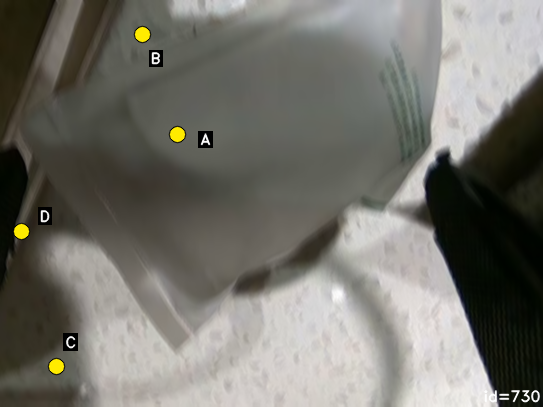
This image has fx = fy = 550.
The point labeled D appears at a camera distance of 13.8 cm.
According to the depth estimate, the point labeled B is 11.6 cm from the camera.
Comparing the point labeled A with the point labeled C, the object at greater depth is the point labeled C.
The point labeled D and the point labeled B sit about 6.3 cm from each other.
